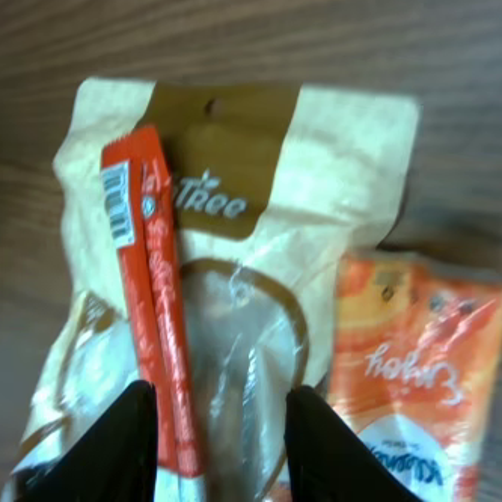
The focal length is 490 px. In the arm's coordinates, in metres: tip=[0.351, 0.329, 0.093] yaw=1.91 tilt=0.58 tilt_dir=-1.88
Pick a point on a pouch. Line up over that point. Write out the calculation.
Pouch: pixel (246, 156)
Where the gripper would land: (329, 319)
Error right in the picture ≈ -0.037 m
Error up in the picture ≈ 0.053 m
Picture right, in the arm's axes = (cos(yaw), sin(yaw)) = (cos(1.91), sin(1.91)) = (-0.333, 0.943)
Picture up, in the arm's axes = (-sin(yaw), cos(yaw)) = (-0.943, -0.333)
Move = error right * picture right + error up * picture up = -0.037 * (-0.333, 0.943) + 0.053 * (-0.943, -0.333) = (-0.038, -0.053) m
Goal = tip + move = (0.351, 0.329) + (-0.038, -0.053) = (0.313, 0.276) m
Length of the move = sqrt((-0.038)^2 + (-0.053)^2) = 0.065 m
Already lined up (within 0.02 m)? 0.065 >= 0.02, so no
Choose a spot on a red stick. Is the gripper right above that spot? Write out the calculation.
Red stick: pixel (143, 291)
Where the gripper would land: (329, 319)
Error right in the picture ≈ -0.067 m
Error up in the picture ≈ 0.003 m
Picture right, in the arm's axes = (cos(yaw), sin(yaw)) = (cos(1.91), sin(1.91)) = (-0.333, 0.943)
Picture up, in the arm's axes = (-sin(yaw), cos(yaw)) = (-0.943, -0.333)
Move = error right * picture right + error up * picture up = -0.067 * (-0.333, 0.943) + 0.003 * (-0.943, -0.333) = (0.019, -0.064) m
Goal = tip + move = (0.351, 0.329) + (0.019, -0.064) = (0.370, 0.265) m
Length of the move = sqrt(0.019^2 + (-0.064)^2) = 0.067 m
Lined up (within 0.02 m)? 0.067 >= 0.02, so no
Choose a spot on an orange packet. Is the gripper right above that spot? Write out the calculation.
Orange packet: pixel (421, 367)
Where the gripper would land: (329, 319)
Error right in the picture ≈ 0.029 m
Error up in the picture ≈ -0.011 m
Picture right, in the arm's axes = (cos(yaw), sin(yaw)) = (cos(1.91), sin(1.91)) = (-0.333, 0.943)
Picture up, in the arm's axes = (-sin(yaw), cos(yaw)) = (-0.943, -0.333)
Move = error right * picture right + error up * picture up = 0.029 * (-0.333, 0.943) + (-0.011) * (-0.943, -0.333) = (0.001, 0.031) m
Goal = tip + move = (0.351, 0.329) + (0.001, 0.031) = (0.352, 0.360) m
Length of the move = sqrt(0.001^2 + 0.031^2) = 0.031 m
Lined up (within 0.02 m)? 0.031 >= 0.02, so no
